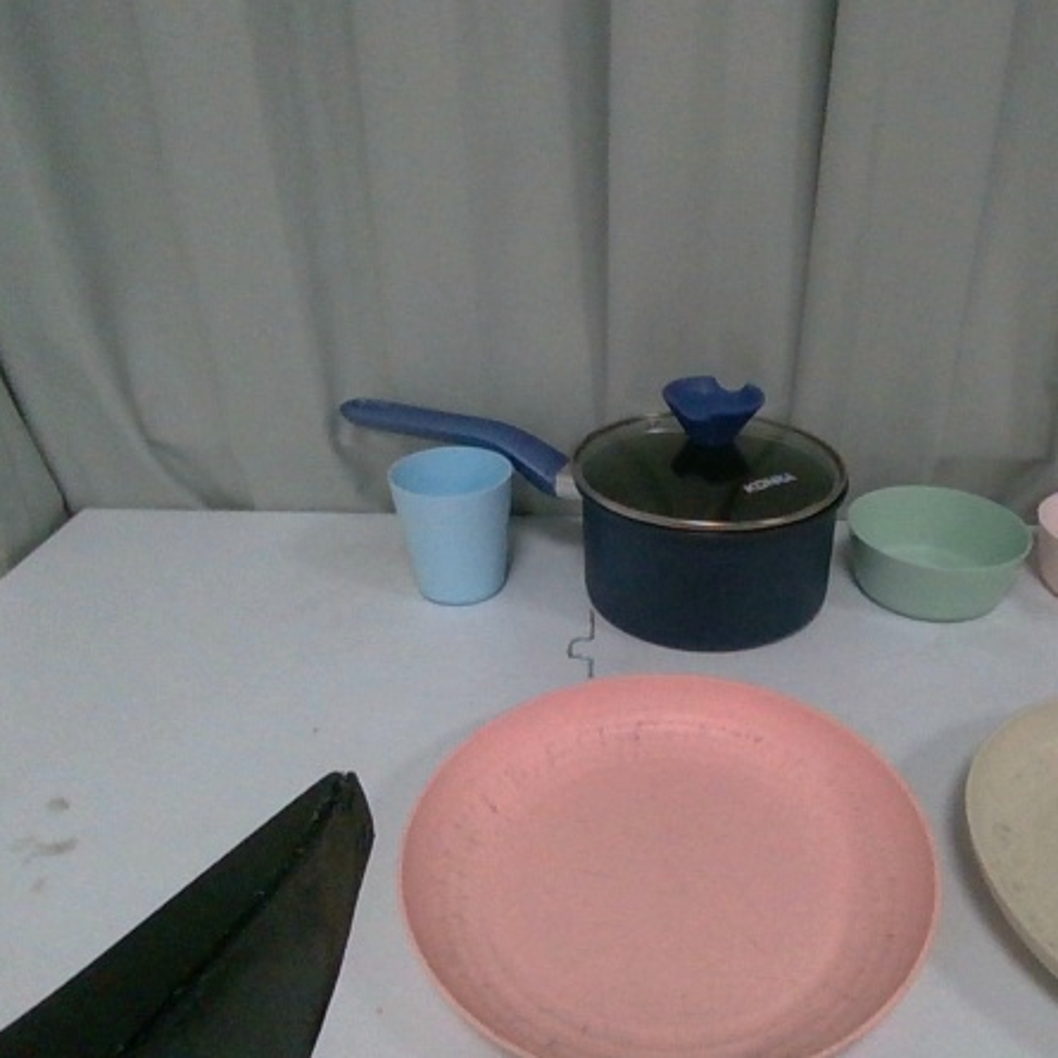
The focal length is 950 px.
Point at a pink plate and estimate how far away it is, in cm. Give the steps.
Location: (674, 876)
Endpoints: (402, 885), (937, 885)
Apparent size = 937 - 402 = 535 px
Real size ≈ 22.0 cm
Depth = focal length * real size / apparent size = 950 * 22.0 / 535 = 39.1 cm
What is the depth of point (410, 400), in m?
0.644
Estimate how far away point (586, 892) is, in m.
0.414
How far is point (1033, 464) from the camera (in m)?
0.693
